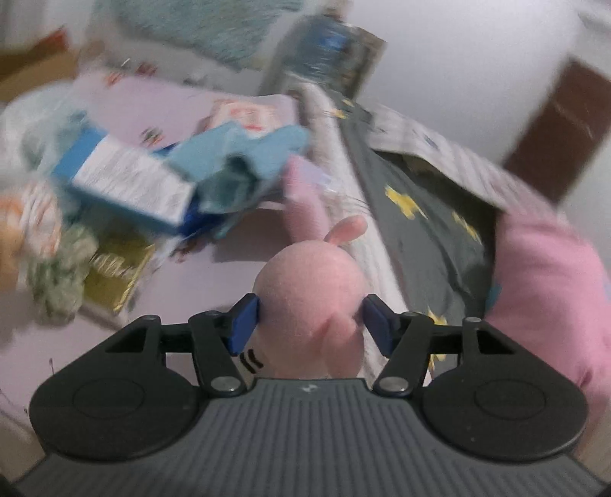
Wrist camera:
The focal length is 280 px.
- How far from the plush toy @ x=309, y=291 is the spot at pixel x=290, y=67?
- 175.0 cm.
- What's the z-distance of the plush toy @ x=309, y=291 from the camera?
- 11.8 cm.
- How far off is the spot at pixel x=396, y=71 from whoever took this picture?
- 164.8 cm.
- How distant is the spot at pixel x=266, y=181 from the spot at pixel x=134, y=426?
- 20.2 cm.
- What's the range from the camera to the spot at pixel x=498, y=111?
- 187.8 cm.
- nearer the camera? the spot at pixel x=290, y=67 or the spot at pixel x=134, y=426
- The spot at pixel x=134, y=426.
- Need depth of the spot at pixel x=266, y=181 from the camera.
- 22.3 cm.
- Depth reading at the spot at pixel x=205, y=33?
- 134.5 cm.
